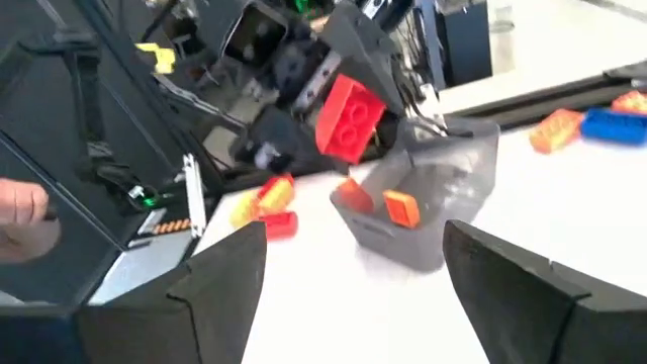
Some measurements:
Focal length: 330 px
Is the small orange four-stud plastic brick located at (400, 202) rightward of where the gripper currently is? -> yep
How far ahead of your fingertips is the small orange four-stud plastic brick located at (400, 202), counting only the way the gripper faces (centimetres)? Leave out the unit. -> 26.4
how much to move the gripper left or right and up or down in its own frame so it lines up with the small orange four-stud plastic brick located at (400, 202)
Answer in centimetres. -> right 8.3 / down 10.7
